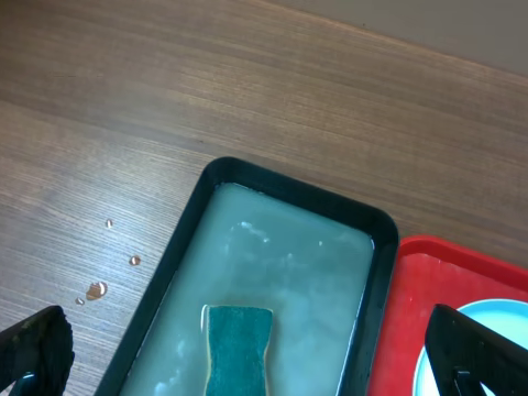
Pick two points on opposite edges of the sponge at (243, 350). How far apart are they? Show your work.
Real size ≈ 4.7 cm
Edge pixels: (207, 350), (265, 351)
Size in pixels = √((265 - 207)² + (351 - 350)²) = 58 px
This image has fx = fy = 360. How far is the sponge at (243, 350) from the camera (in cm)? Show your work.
Distance = focal length × real size / size in pixels = 360 × 4.7 / 58 = 29.2 cm
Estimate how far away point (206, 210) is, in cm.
35.8
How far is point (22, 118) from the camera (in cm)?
39.9
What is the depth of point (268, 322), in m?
0.301
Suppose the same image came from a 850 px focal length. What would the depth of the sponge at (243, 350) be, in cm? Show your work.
Distance = focal length × real size / size in pixels = 850 × 4.7 / 58 = 68.9 cm
